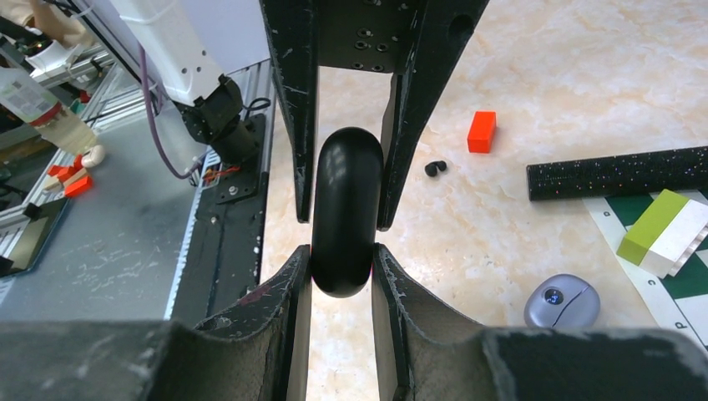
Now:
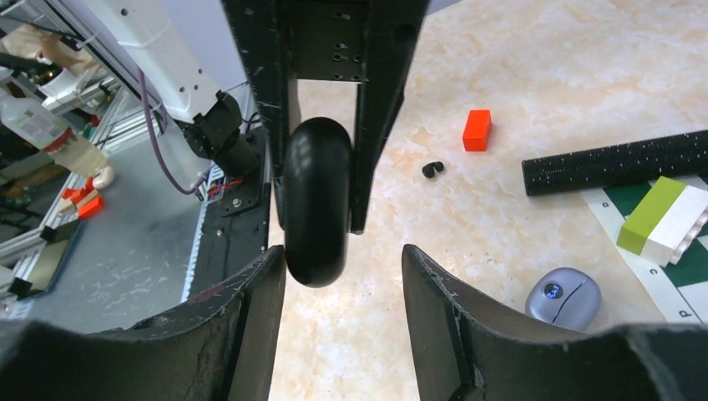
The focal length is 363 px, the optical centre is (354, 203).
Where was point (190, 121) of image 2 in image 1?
[191, 104]
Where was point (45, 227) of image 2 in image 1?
[29, 204]
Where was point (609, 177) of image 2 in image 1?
[612, 187]
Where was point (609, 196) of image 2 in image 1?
[611, 206]
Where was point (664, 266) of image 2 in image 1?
[662, 278]
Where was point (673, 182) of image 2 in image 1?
[676, 195]
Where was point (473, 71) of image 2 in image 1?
[480, 72]
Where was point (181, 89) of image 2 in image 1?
[183, 70]
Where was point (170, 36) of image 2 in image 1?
[175, 14]
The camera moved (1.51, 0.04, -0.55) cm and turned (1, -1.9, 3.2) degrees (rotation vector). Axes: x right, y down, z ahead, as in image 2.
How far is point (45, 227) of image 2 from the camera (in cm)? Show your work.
Same point in image 1: (29, 204)
Lens distortion: small
With the camera's turn undone = (29, 204) rotated by (-1, 1.9, -3.2) degrees = (51, 228)
Disparity in x = 51 - 45 = 6 px, too small to triangulate
Estimated depth: about 72.5 cm
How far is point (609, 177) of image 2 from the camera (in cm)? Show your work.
Same point in image 1: (612, 187)
Lens distortion: small
With the camera's turn undone = (612, 187) rotated by (-1, 1.9, -3.2) degrees = (629, 178)
Disparity in x = 629 - 609 = 20 px
Pixels from centre = 629 - 354 = 275 px
Depth = (focal length * move right - pixels from centre * move ahead) / disparity = (363 * 1.51 - 275 * (-0.55)) / 20 = (548.13 - (-151.25)) / 20 = 699.38 / 20 = 35.0 cm
